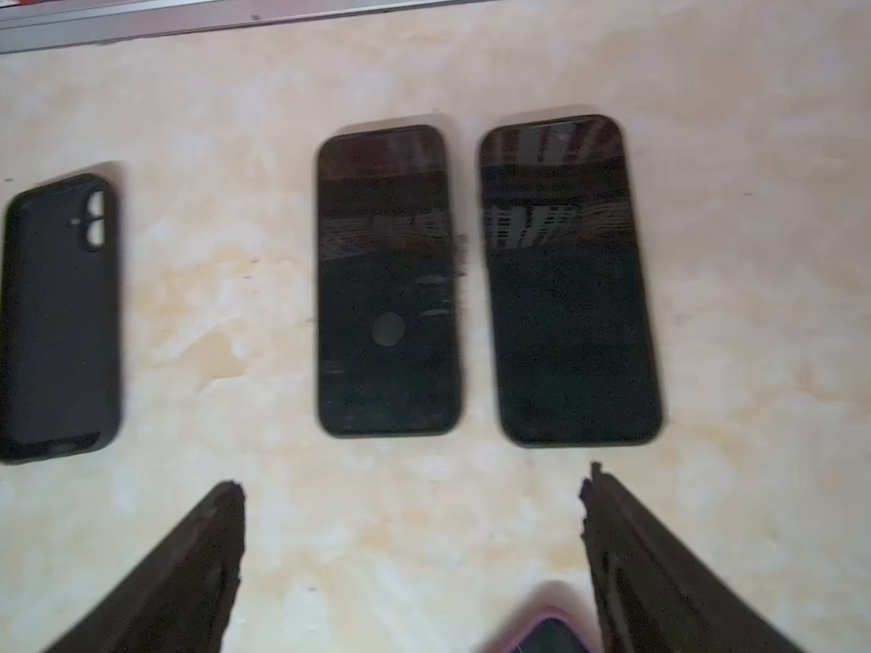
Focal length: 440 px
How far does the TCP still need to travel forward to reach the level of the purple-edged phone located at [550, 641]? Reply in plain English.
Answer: Along the gripper's pointing direction, the purple-edged phone located at [550, 641] lies ahead of the fingertips by 1.3 inches.
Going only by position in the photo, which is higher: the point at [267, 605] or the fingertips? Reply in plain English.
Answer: The fingertips are higher in the photo.
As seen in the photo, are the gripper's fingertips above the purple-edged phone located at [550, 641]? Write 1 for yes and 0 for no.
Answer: 1.
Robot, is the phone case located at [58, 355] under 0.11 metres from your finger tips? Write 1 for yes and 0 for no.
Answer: 0
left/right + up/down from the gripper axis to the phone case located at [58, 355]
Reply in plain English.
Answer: Aligning the claw with the phone case located at [58, 355] in the end effector's frame takes 8.0 inches left and 2.7 inches down.
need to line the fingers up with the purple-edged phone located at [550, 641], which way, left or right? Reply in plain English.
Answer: Relative to my fingers, the purple-edged phone located at [550, 641] is on my right.
